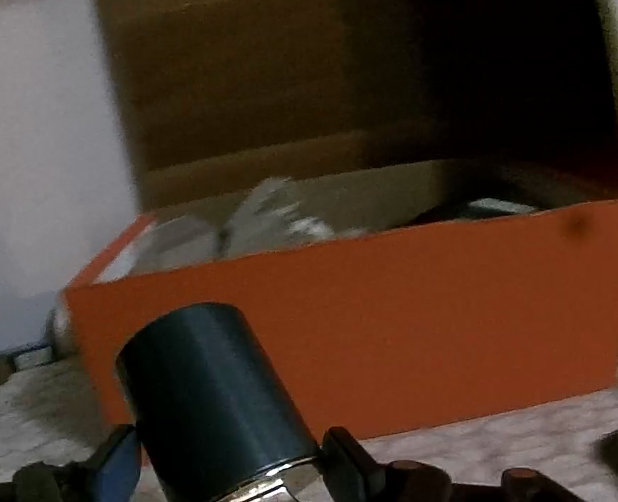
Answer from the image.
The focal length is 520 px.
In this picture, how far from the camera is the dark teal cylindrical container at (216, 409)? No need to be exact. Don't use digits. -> Twelve centimetres.
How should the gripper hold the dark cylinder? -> Firmly, by its sides.
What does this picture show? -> A gripper is holding a dark, glossy cylinder in front of an open orange box on a pale, textured surface.
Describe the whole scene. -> An open orange cardboard box with a brown inside sits on a pale, textured surface, with crumpled greyish material visible in it. In front of the box, a dark cylinder with a shiny metallic end is between the dark fingers of a gripper. The light is dim, and there is a pale wall on the left.
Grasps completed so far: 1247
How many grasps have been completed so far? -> So far, 1247 grasps have been completed.
